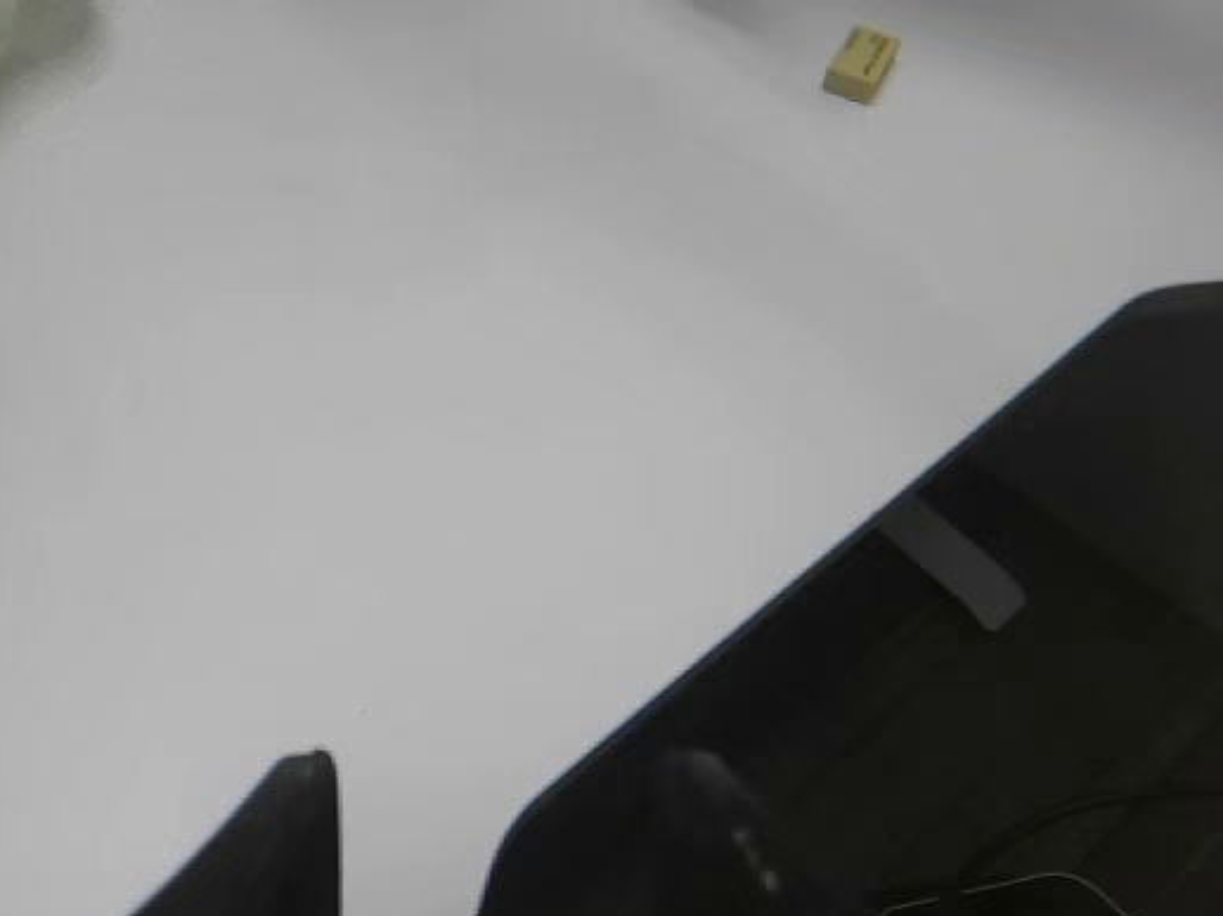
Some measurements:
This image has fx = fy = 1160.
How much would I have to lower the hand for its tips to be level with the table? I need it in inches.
8.3 in
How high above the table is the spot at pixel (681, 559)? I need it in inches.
0.0 in
